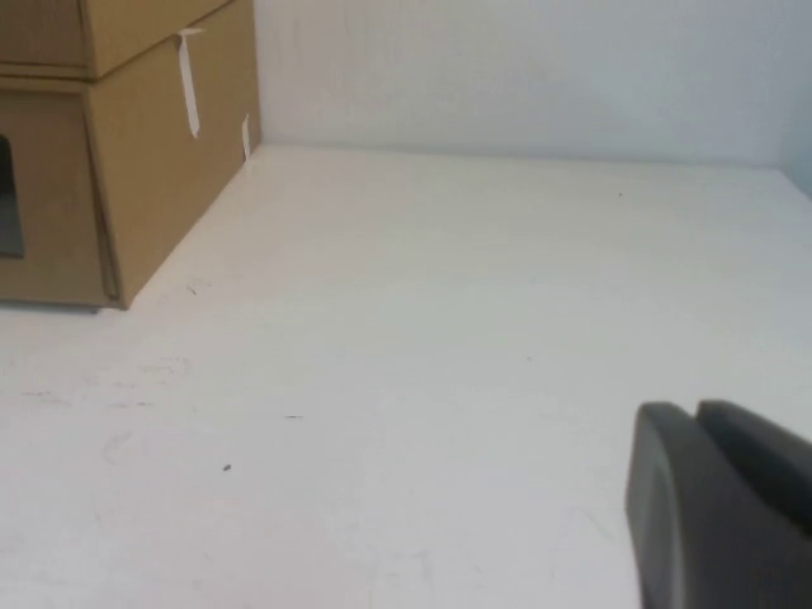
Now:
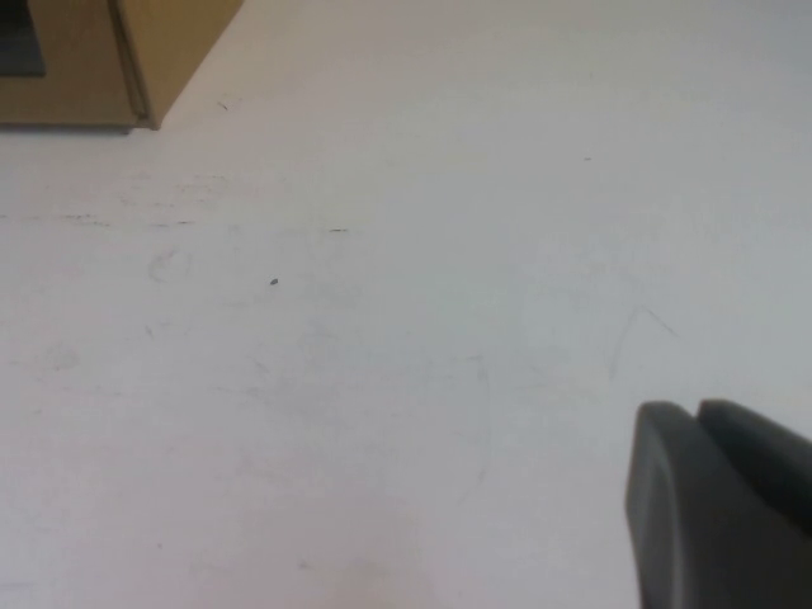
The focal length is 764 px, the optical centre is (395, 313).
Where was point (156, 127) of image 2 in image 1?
[125, 307]
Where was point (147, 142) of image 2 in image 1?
[115, 322]
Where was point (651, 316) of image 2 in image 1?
[584, 516]
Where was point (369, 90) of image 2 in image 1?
[330, 282]
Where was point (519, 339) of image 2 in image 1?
[460, 535]
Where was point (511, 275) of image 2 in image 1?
[455, 469]
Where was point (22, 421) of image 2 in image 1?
out of view
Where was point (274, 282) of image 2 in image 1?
[227, 468]
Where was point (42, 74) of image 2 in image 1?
[21, 256]
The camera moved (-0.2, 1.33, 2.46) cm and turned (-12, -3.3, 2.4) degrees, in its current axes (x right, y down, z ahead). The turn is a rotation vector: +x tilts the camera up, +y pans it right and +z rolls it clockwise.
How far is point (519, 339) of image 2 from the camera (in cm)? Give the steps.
Same point in image 1: (460, 535)
Lens distortion: small
With the camera's turn undone = (460, 535) rotated by (12, 3.3, -2.4) degrees = (507, 366)
Shift in y = 366 - 339 = 27 px
Pixels from centre = 366 - 313 = 53 px
Depth = (focal length · move down - pixels from centre · move ahead) / shift = (764 · 1.33 - 53 · 2.46) / 27 = (1016.12 - 130.38) / 27 = 885.74 / 27 = 32.8 cm
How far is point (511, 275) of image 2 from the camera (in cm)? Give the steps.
Same point in image 1: (455, 469)
Lens distortion: small
With the camera's turn undone = (455, 469) rotated by (12, 3.3, -2.4) degrees = (501, 304)
Shift in y = 304 - 275 = 29 px
Pixels from centre = 304 - 313 = -9 px
Depth = (focal length · move down - pixels from centre · move ahead) / shift = (764 · 1.33 - (-9) · 2.46) / 29 = (1016.12 - (-22.14)) / 29 = 1038.26 / 29 = 35.8 cm
